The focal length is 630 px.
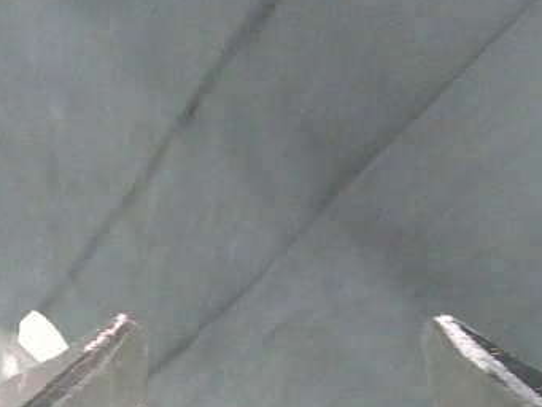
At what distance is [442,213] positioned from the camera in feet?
0.725

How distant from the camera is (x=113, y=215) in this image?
264 millimetres

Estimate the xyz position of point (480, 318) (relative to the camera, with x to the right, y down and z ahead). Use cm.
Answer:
(7.7, 4.2, 22.5)

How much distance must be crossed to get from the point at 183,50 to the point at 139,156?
4.6 cm

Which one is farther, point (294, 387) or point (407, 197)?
point (294, 387)

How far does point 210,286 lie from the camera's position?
0.257 m

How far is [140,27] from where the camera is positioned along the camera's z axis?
24.2cm

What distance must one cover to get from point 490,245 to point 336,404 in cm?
9.0

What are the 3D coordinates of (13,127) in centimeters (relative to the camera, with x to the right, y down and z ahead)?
(-10.9, -3.2, 27.0)

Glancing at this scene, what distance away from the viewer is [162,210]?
25.6cm

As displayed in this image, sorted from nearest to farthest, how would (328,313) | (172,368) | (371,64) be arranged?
(371,64) → (328,313) → (172,368)

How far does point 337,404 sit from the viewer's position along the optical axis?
25.0 cm

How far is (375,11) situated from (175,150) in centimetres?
9.1

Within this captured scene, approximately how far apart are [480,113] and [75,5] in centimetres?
15.7

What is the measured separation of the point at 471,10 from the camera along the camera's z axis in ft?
0.672

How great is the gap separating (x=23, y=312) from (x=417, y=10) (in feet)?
0.705

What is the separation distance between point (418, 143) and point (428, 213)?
2.5cm

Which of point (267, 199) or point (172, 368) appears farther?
point (172, 368)

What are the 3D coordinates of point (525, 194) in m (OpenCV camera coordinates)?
(0.087, -0.003, 0.211)

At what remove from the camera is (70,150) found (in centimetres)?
26.3

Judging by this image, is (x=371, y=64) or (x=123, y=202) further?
(x=123, y=202)

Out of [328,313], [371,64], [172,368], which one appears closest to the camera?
[371,64]

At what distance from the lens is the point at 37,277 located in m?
0.283
